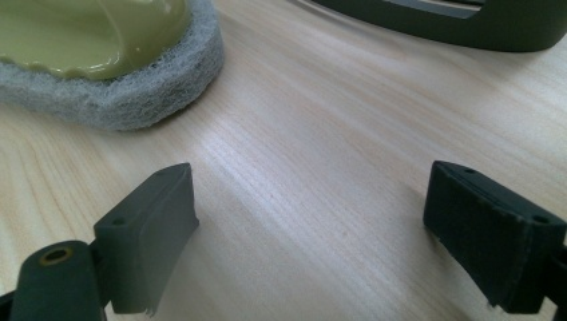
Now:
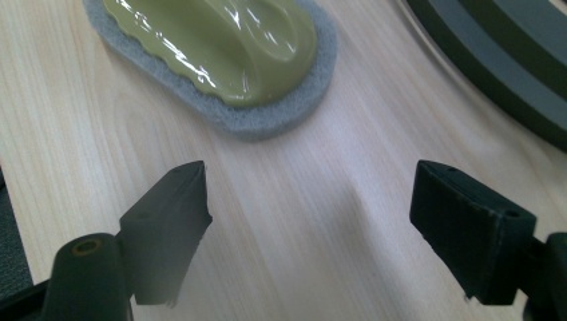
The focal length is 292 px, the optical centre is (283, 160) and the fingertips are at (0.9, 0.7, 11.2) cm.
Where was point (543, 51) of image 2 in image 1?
out of view
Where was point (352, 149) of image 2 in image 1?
[268, 107]
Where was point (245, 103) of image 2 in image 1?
[113, 69]
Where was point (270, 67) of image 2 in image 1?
[128, 12]
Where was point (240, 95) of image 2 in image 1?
[105, 62]
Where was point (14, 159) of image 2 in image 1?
out of view
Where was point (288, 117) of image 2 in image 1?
[170, 73]
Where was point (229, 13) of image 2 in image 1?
out of view
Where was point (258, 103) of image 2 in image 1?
[130, 66]
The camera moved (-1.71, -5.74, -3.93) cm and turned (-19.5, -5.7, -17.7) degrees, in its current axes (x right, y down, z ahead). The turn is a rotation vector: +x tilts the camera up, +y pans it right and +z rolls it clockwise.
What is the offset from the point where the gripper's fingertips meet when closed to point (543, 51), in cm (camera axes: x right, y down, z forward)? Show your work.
Match in image 1: out of view, so can't triangulate
Depth ≈ 11.8 cm
Right of the camera = (x - centre x) * depth / focal length = (543 - 283) * 11.8 / 292 = 10.5 cm
Down from the camera = (y - centre y) * depth / focal length = (51 - 160) * 11.8 / 292 = -4.4 cm
From the fingertips = (right, down, depth) - fingertips = (10.5, -4.4, 11.8) - (0.9, 0.7, 11.2) = (9.6, -5.1, 0.6) cm
Would the fingertips close on that exact spot? no
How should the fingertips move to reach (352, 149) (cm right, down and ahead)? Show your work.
Match in image 1: (268, 107)
Lens distortion: small
With the camera's turn undone = (268, 107) rotated by (19.5, 5.7, 17.7) degrees = (333, -3)
Shift in y = -3 - 149 = -152 px
Pixels from centre = -3 - 160 = -163 px
Depth = (focal length * move down - pixels from centre * move ahead) / shift = (292 * (-5.74) - (-163) * (-3.93)) / (-152) = (-1676.08 - 640.59) / (-152) = -2316.67 / (-152) = 15.2 cm
Right of the camera = (x - centre x) * depth / focal length = (352 - 283) * 15.2 / 292 = 3.6 cm
Down from the camera = (y - centre y) * depth / focal length = (149 - 160) * 15.2 / 292 = -0.6 cm
From the fingertips = (right, down, depth) - fingertips = (3.6, -0.6, 15.2) - (0.9, 0.7, 11.2) = (2.7, -1.3, 4.0) cm
Would the fingertips close on that exact spot? no
